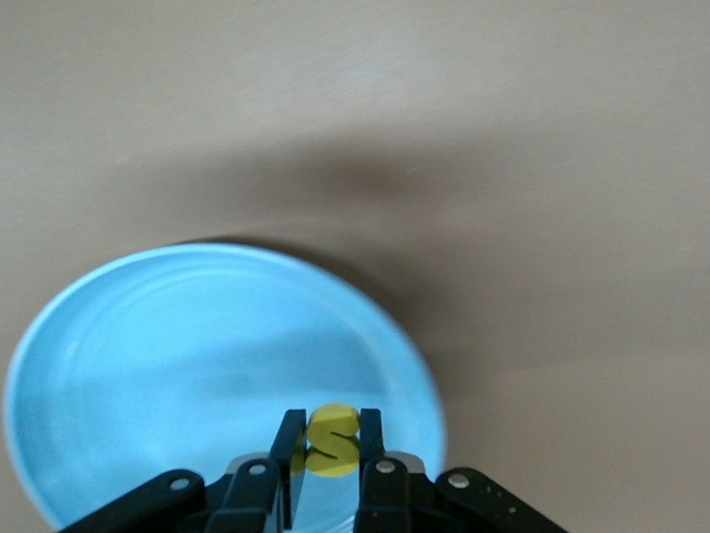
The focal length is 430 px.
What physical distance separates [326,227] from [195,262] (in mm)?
59

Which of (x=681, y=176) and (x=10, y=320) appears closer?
(x=681, y=176)

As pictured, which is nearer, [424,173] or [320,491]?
[424,173]

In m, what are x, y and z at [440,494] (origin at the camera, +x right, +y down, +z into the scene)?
(0.021, 0.056, 0.106)

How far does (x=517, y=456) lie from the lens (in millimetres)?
231

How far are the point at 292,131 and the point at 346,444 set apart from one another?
0.416 ft

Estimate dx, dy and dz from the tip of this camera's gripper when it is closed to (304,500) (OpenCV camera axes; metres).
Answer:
(-0.019, 0.062, 0.067)

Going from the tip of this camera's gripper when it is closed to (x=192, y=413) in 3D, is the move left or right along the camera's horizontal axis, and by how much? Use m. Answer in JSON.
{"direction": "left", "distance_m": 0.074}

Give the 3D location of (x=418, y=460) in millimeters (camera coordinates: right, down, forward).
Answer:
(20, 63, 143)

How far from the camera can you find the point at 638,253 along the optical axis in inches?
7.76

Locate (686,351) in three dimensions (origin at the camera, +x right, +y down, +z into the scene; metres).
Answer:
(0.163, 0.040, 0.212)

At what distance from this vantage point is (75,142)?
185 mm

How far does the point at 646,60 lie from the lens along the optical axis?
0.569 ft

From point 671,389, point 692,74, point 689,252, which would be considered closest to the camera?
point 692,74

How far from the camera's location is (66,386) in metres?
0.204

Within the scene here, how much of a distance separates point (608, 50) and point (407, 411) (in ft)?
0.583

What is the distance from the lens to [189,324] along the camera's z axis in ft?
0.668

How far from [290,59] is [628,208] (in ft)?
0.527

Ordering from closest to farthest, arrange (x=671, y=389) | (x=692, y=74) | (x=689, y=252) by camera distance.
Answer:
(x=692, y=74) < (x=689, y=252) < (x=671, y=389)

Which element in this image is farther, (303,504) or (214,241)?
(303,504)

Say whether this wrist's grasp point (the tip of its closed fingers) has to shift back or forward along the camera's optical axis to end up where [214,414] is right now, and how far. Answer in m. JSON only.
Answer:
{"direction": "forward", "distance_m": 0.054}

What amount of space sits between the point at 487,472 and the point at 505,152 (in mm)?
169

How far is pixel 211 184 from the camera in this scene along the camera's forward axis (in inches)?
7.46

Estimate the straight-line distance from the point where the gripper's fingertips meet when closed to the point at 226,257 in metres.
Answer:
0.084

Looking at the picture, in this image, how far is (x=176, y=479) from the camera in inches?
4.28

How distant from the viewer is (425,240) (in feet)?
0.644

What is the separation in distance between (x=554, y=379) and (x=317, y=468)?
0.435 feet
